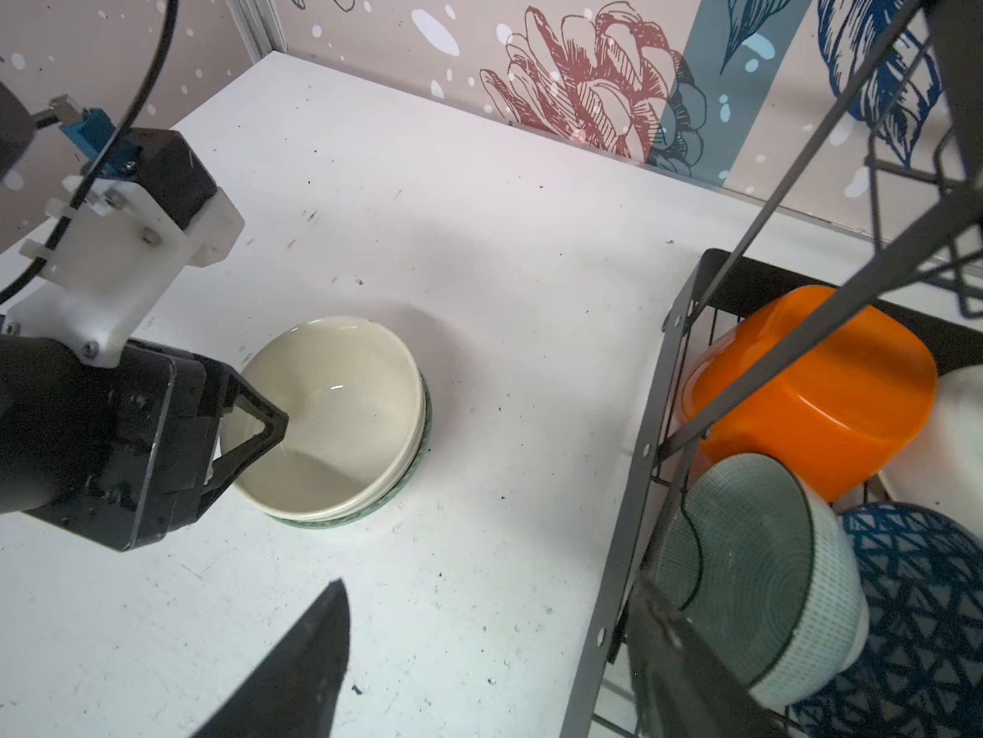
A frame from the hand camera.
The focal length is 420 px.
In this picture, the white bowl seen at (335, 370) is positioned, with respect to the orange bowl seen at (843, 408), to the left.
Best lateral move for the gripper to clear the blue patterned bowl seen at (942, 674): left.
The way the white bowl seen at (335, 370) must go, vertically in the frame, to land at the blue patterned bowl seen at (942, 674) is down.
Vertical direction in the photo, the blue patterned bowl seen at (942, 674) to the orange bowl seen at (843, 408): up.
